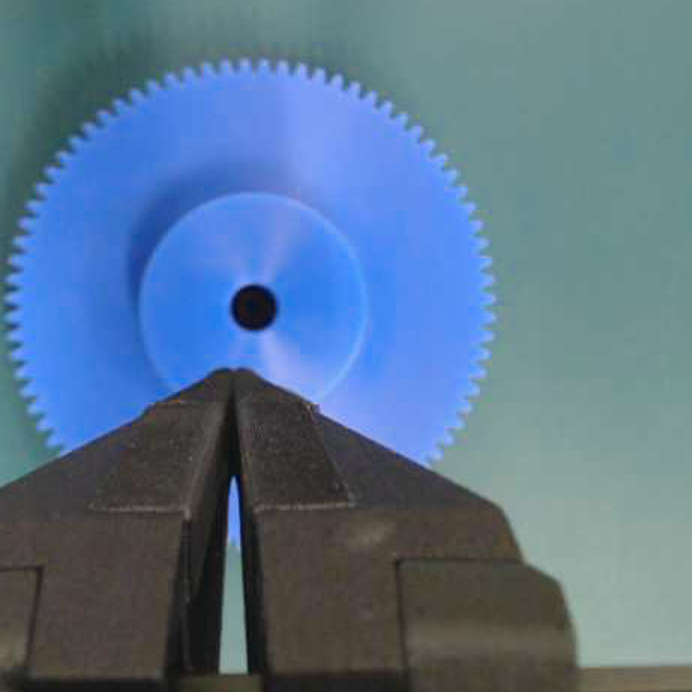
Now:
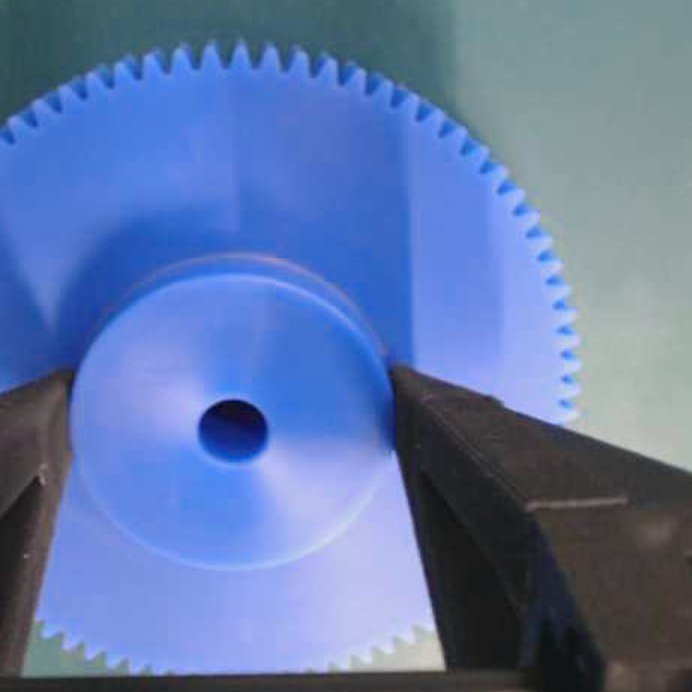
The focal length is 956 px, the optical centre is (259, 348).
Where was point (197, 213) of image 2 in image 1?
[237, 167]
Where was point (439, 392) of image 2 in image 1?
on the gripper
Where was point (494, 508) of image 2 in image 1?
on the gripper
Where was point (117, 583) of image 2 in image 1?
hidden
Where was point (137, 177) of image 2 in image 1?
[198, 142]
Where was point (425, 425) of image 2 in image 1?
on the gripper
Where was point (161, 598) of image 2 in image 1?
hidden
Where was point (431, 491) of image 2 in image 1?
on the gripper
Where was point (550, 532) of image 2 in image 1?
on the gripper
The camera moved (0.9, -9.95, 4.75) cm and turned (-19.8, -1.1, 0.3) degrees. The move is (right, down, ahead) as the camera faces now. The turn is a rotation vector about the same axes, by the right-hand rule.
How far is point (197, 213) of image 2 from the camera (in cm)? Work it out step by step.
In image 1: (237, 167)
Lens distortion: small
Corrected for the turn = (237, 167) rotated by (19.8, 1.1, -0.3) degrees = (252, -215)
Parallax in y = -215 − 213 = -428 px
Pixels from centre = -215 − 348 = -563 px
Depth = (focal length × move down − pixels from centre × move ahead) ÷ parallax = (956 × (-9.95) − (-563) × 4.75) ÷ (-428) = (-9512.2 − (-2674.25)) ÷ (-428) = -6837.95 ÷ (-428) = 16.0 cm
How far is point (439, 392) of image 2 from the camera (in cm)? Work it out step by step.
In image 1: it moves with the camera, so can't triangulate
Estimated depth ≈ 14.6 cm
